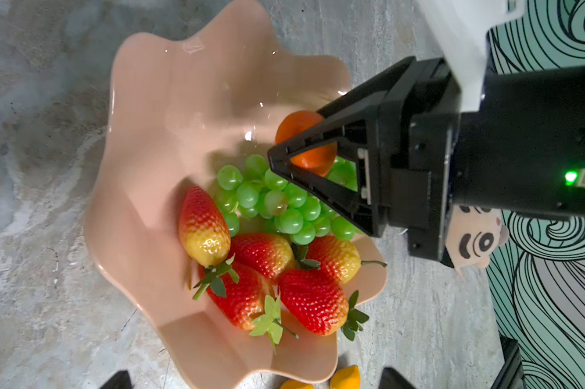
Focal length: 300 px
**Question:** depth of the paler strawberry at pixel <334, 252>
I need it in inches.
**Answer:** 9.6in

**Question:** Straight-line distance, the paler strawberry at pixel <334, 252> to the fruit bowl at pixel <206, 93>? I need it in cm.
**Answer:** 15.7cm

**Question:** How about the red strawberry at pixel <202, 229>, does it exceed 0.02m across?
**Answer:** Yes

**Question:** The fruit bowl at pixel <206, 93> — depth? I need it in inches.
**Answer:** 8.9in

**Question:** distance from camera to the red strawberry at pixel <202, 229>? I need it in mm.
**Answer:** 197mm

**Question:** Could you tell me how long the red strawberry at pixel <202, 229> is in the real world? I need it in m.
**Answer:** 0.053m

